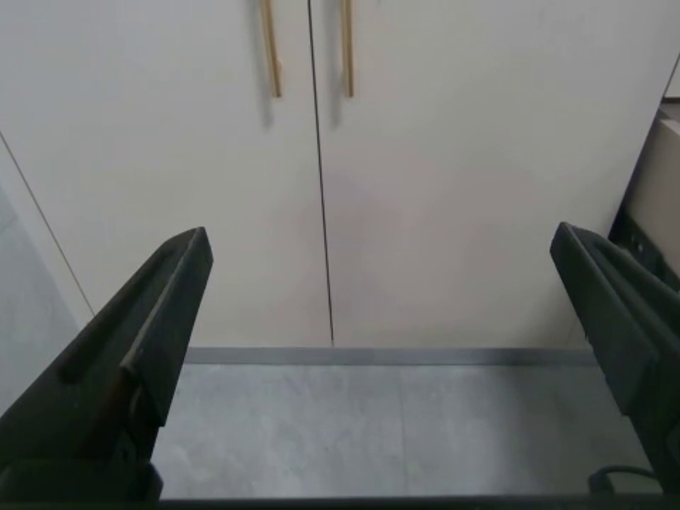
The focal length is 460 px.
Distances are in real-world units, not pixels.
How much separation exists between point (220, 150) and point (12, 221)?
30.0 cm

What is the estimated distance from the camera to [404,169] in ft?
1.831

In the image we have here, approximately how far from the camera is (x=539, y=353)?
0.825 metres

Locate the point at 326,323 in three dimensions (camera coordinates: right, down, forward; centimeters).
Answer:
(-2.1, 10.8, 73.6)

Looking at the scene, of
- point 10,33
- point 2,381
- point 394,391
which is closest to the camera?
point 10,33

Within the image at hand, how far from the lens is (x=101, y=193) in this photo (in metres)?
0.591

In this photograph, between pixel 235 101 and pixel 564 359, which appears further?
pixel 564 359

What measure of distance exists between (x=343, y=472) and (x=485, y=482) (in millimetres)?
217

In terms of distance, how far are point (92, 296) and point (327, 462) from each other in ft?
1.462

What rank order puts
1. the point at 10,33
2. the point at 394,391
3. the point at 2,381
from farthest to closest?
1. the point at 394,391
2. the point at 2,381
3. the point at 10,33

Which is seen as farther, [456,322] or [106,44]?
[456,322]

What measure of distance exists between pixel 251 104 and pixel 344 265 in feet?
0.831

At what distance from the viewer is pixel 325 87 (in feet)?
1.641

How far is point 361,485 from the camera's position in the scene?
702 mm

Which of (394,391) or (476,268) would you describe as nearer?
(476,268)

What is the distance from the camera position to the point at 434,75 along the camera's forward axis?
48.6 cm

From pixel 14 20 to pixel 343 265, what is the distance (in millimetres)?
455

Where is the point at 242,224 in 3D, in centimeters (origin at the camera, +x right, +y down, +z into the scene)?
(-12.8, -4.1, 61.6)

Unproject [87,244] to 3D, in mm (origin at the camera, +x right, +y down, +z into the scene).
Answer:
(-349, -15, 645)

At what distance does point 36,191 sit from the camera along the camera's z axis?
0.592m

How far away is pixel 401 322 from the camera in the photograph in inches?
28.67

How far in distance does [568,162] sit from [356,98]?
0.262 metres

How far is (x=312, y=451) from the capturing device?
0.749 meters
